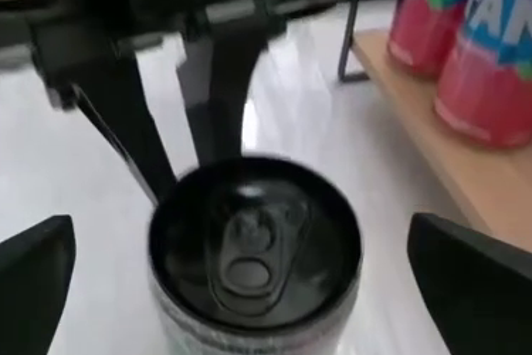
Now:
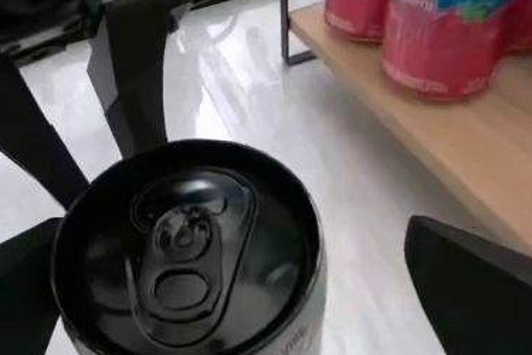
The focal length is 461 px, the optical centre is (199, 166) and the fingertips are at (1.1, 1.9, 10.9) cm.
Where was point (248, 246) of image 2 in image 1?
[302, 249]
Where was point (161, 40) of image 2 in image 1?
[252, 59]
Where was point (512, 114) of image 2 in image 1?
out of view
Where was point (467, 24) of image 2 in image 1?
[523, 82]
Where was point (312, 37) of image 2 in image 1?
[371, 61]
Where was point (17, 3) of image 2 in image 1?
[150, 16]
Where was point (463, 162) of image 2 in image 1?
[491, 207]
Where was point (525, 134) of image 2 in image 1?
out of view
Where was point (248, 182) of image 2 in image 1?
[307, 197]
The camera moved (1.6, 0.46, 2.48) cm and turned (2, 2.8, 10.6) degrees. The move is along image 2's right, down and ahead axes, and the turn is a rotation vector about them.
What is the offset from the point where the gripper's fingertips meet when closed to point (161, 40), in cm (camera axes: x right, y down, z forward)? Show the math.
Same point in image 1: (252, 59)
Lens distortion: small
Corrected for the turn = (252, 59) rotated by (-2, -2.8, -10.6) degrees = (210, 70)
Disparity in x = 210 - 161 = 49 px
Pixels from centre = 210 - 199 = 11 px
Depth = (focal length * move right - pixels from centre * move ahead) / disparity = (461 * 1.6 - 11 * 2.48) / 49 = (737.6 - 27.28) / 49 = 710.32 / 49 = 14.5 cm
Right of the camera = (x - centre x) * depth / focal length = (161 - 199) * 14.5 / 461 = -1.2 cm
Down from the camera = (y - centre y) * depth / focal length = (40 - 166) * 14.5 / 461 = -4.0 cm
From the fingertips = (right, down, depth) - fingertips = (-1.2, -4.0, 14.5) - (1.1, 1.9, 10.9) = (-2.3, -5.9, 3.6) cm
Between the fingers? no
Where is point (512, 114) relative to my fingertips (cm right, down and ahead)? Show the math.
Same point in image 1: out of view, so can't triangulate
Depth: about 24.6 cm
Right of the camera: about 17.0 cm
Down from the camera: about -2.8 cm
From the fingertips = (right, down, depth) - fingertips = (17.0, -2.8, 24.6) - (1.1, 1.9, 10.9) = (15.9, -4.7, 13.7) cm
Between the fingers? no
